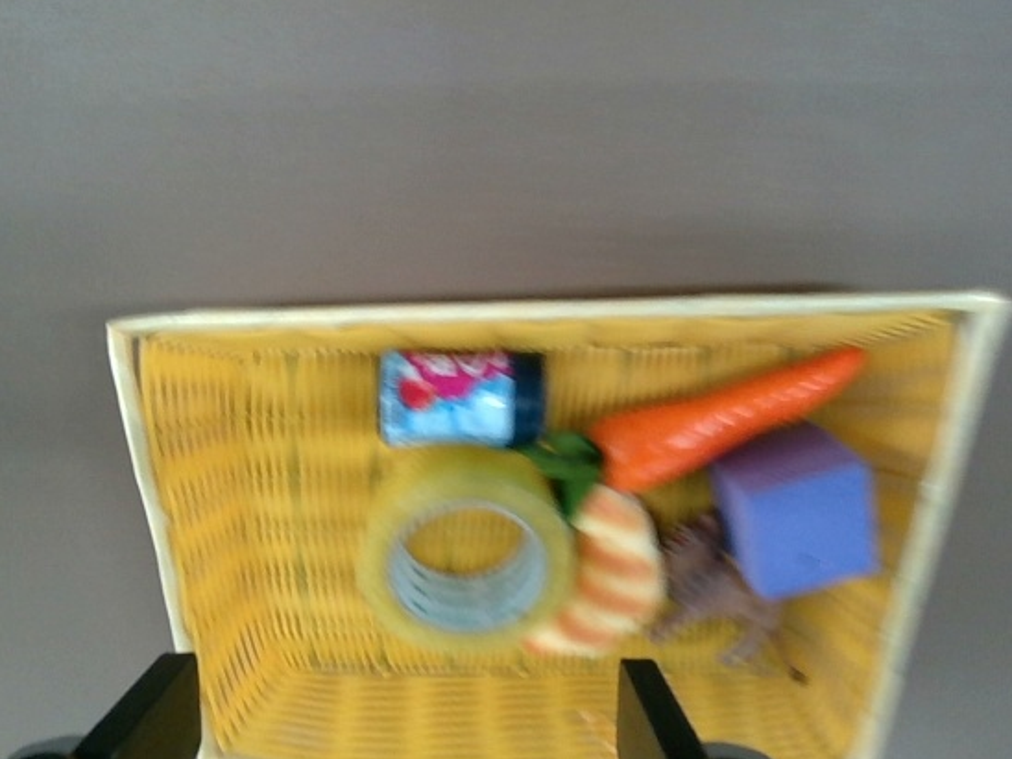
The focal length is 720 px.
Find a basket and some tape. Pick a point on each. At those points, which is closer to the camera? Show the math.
Basket: at (263, 458), depth ≈ 39.6 cm
Tape: at (447, 495), depth ≈ 35.1 cm
Depths: 35.1 < 39.6
Closer: tape
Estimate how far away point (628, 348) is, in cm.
37.2
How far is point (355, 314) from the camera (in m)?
0.297
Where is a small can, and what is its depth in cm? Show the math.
Position in the image: (440, 397)
Opposite edges: (379, 398), (543, 398)
Apparent size = 543 - 379 = 164 px
Physical size ≈ 7.7 cm
Depth = focal length · physical size / apparent size = 720 · 7.7 / 164 = 33.8 cm
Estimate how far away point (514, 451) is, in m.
0.373
